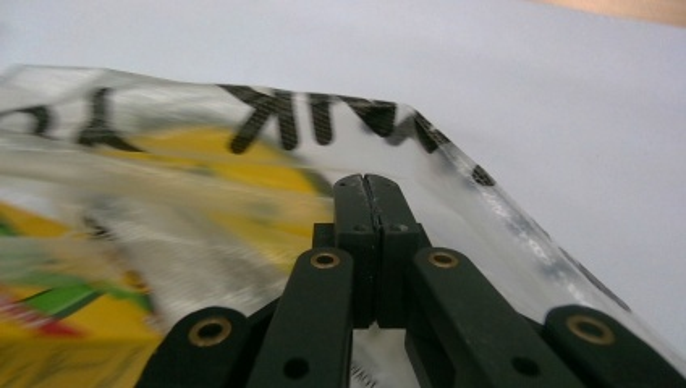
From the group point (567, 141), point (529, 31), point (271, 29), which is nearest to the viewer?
point (567, 141)

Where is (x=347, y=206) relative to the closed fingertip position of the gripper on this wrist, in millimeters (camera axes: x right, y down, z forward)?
(-8, -5, -20)

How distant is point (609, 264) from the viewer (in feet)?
0.402

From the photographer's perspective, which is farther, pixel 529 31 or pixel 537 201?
pixel 529 31

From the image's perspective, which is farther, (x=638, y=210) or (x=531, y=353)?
(x=638, y=210)

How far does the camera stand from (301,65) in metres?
0.185

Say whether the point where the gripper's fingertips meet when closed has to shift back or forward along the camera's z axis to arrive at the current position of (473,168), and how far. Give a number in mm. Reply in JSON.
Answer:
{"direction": "forward", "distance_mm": 26}

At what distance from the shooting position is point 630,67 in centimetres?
15.4

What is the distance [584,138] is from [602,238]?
0.141 ft

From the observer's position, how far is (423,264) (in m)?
0.071

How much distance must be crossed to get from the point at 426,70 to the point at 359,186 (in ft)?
0.317

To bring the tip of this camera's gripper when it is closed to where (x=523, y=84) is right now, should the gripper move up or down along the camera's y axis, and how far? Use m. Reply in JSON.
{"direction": "up", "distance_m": 0.058}

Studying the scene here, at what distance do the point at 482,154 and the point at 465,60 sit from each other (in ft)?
0.174

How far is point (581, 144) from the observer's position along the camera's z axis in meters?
0.143

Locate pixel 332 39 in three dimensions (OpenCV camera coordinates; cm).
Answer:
(-0.5, -8.4, 19.0)

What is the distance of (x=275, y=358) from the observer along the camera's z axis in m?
0.051

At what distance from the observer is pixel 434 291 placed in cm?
6.4

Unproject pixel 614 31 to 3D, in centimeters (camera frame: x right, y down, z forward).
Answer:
(12.8, -7.7, 16.4)

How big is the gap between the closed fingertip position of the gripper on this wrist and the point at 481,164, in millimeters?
61

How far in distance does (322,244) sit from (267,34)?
15.8 centimetres

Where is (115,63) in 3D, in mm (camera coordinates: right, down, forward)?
(-136, -79, 209)

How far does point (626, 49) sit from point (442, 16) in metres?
0.085

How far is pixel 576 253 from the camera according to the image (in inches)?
4.87

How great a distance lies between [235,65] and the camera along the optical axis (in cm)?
19.3

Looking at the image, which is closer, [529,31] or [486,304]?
[486,304]

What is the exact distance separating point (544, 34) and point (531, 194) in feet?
0.287

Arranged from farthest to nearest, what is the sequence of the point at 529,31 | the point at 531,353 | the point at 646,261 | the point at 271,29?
the point at 271,29
the point at 529,31
the point at 646,261
the point at 531,353
